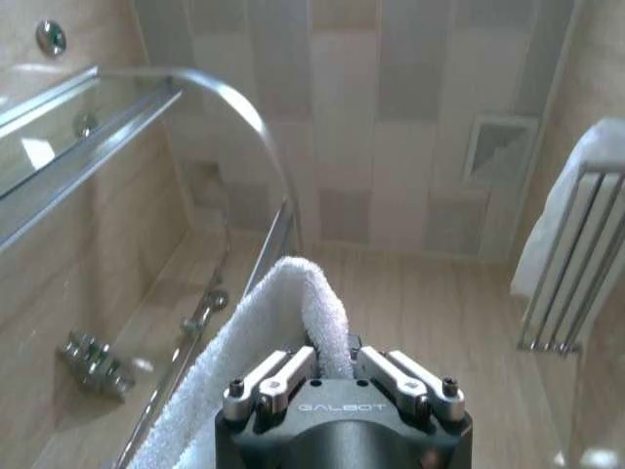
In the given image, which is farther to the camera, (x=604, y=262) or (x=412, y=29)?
(x=412, y=29)

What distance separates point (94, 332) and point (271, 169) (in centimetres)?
104.8

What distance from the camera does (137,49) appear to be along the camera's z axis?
1.66 meters

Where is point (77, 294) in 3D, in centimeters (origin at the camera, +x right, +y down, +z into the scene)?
(-103.2, 18.9, 136.3)

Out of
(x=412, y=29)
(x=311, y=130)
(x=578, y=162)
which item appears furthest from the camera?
(x=311, y=130)

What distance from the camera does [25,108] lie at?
112.3 cm

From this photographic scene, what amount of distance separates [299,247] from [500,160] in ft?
3.35

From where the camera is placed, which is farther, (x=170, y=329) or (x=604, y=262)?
(x=170, y=329)

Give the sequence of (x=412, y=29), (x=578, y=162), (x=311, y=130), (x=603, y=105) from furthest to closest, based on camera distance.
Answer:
(x=311, y=130) → (x=412, y=29) → (x=603, y=105) → (x=578, y=162)

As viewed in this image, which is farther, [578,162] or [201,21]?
[201,21]

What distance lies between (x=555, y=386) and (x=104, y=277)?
1990mm

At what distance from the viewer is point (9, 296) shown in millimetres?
1110

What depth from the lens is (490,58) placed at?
4.431 ft

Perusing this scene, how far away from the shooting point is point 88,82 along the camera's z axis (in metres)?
1.33

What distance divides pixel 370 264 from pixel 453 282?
456mm

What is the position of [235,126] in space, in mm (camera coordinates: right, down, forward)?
(-432, -449, 1720)

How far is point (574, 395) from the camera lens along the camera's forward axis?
1.12 meters

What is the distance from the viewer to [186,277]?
6.057ft

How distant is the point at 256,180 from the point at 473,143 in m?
1.16

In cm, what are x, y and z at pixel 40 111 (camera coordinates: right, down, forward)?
(-100.9, -34.2, 115.8)

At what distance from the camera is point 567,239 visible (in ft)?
3.00

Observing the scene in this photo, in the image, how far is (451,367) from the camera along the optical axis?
4.656 ft

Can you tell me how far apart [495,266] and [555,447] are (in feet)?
2.50
